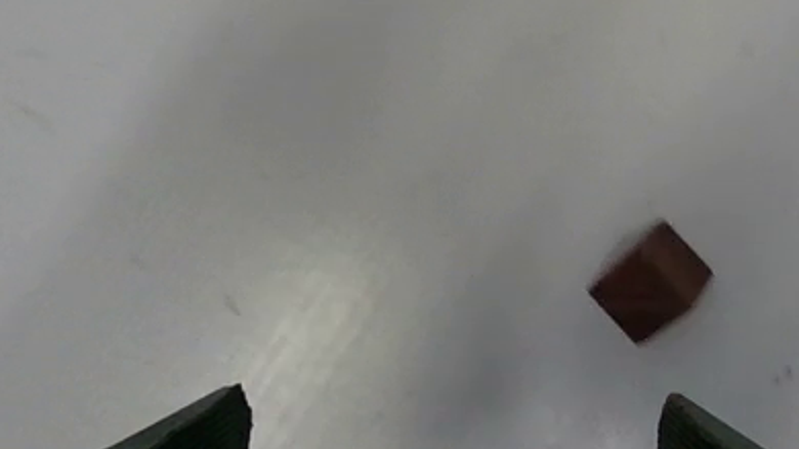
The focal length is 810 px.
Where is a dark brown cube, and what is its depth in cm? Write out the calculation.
Pixel: (650, 288)
Edges: (615, 319), (691, 248)
Size in pixels = sqrt((691 - 615)^2 + (319 - 248)^2) = 104 px
True size ≈ 4.0 cm
Depth = focal length * true size / size in pixels = 810 * 4.0 / 104 = 31.2 cm
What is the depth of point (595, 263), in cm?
31.1
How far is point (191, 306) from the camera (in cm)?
30.6
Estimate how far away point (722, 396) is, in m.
0.31
